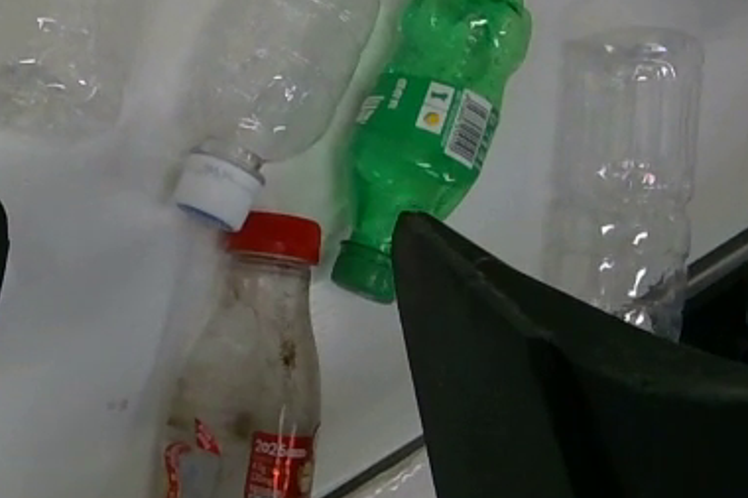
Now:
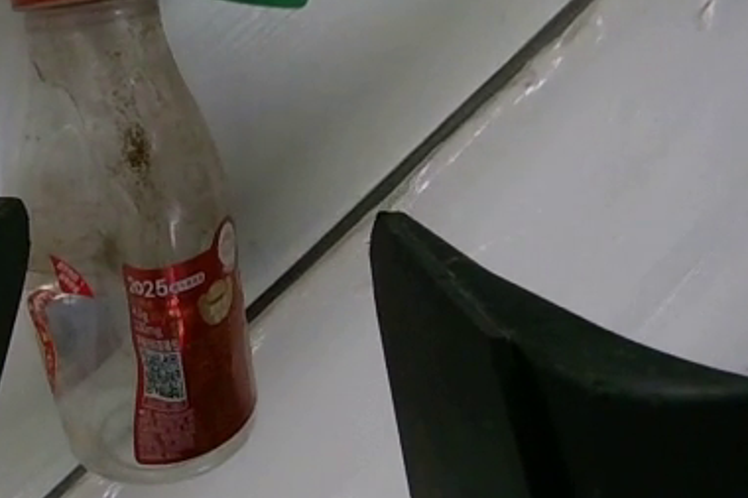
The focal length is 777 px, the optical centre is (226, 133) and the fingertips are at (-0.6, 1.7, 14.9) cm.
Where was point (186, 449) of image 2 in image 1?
out of view
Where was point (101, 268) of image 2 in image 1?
[229, 435]
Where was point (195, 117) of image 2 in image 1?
[314, 352]
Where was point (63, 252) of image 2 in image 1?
[205, 417]
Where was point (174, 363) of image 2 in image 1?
out of view
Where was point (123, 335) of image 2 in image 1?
[235, 487]
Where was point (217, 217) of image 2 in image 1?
[317, 419]
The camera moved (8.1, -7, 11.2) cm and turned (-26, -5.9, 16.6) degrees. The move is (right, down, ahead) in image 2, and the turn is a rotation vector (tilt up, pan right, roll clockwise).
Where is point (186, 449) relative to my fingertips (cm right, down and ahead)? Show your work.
In image 1: out of view, so can't triangulate
Depth by eye: about 20.1 cm
Right of the camera = (x - centre x) * depth / focal length = (186 - 226) * 20.1 / 777 = -1.0 cm
Down from the camera = (y - centre y) * depth / focal length = (449 - 133) * 20.1 / 777 = 8.2 cm
From the fingertips = (right, down, depth) - fingertips = (-1.0, 8.2, 20.1) - (-0.6, 1.7, 14.9) = (-0.4, 6.5, 5.2) cm
Between the fingers? no
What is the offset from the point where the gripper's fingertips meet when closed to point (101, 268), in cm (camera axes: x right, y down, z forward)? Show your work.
In image 1: (229, 435)
Lens distortion: small
Corrected for the turn = (229, 435) rotated by (26, 5.9, -16.6) degrees = (339, 50)
Disparity in x = 339 - 101 = 238 px
Pixels from centre = 339 - 226 = 113 px
Depth = (focal length * move right - pixels from centre * move ahead) / disparity = (777 * 8.1 - 113 * 11.2) / 238 = (6293.7 - 1265.6) / 238 = 5028.1 / 238 = 21.1 cm
Right of the camera = (x - centre x) * depth / focal length = (101 - 226) * 21.1 / 777 = -3.4 cm
Down from the camera = (y - centre y) * depth / focal length = (268 - 133) * 21.1 / 777 = 3.7 cm
From the fingertips = (right, down, depth) - fingertips = (-3.4, 3.7, 21.1) - (-0.6, 1.7, 14.9) = (-2.8, 2.0, 6.2) cm
Between the fingers? no
